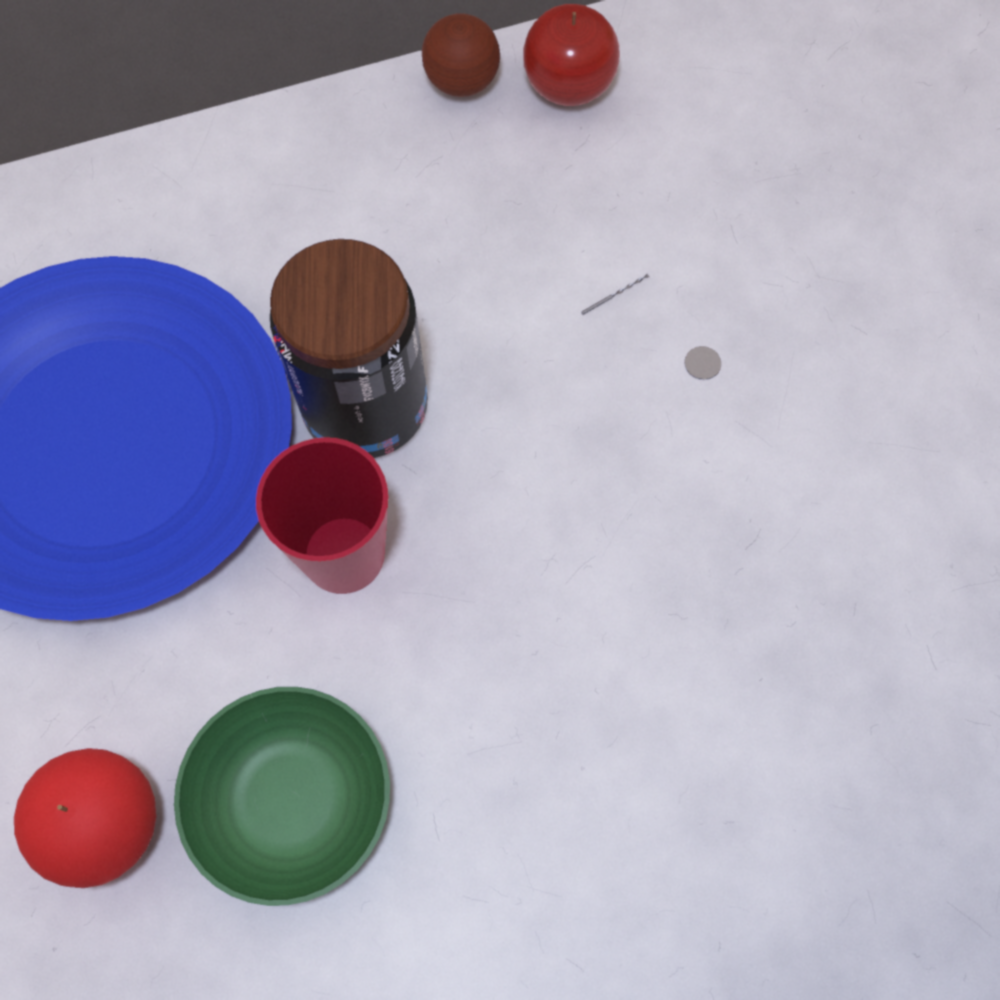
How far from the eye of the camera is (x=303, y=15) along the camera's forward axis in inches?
51.80

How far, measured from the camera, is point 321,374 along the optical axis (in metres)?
0.71

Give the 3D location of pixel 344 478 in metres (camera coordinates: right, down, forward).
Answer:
(-0.093, -0.013, 0.758)

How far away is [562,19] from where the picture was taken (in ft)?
2.87

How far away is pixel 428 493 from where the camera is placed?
0.82 meters

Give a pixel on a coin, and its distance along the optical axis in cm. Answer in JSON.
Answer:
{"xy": [702, 363], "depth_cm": 84.9}

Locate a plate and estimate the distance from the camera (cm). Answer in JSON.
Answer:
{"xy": [128, 433], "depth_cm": 83.0}

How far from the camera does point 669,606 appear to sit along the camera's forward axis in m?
0.79

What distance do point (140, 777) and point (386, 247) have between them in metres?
0.40

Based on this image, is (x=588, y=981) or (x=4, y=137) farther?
(x=4, y=137)

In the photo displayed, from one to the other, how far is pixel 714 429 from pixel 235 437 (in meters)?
0.32

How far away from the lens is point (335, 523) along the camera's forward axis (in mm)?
807

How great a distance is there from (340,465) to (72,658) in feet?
0.69

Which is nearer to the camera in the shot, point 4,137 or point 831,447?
point 831,447

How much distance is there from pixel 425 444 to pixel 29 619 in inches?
10.73

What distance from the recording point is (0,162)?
1366 mm

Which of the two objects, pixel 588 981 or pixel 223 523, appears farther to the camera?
pixel 223 523

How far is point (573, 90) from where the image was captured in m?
0.89

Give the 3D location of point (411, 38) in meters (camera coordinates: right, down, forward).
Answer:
(-0.098, -0.512, 1.399)
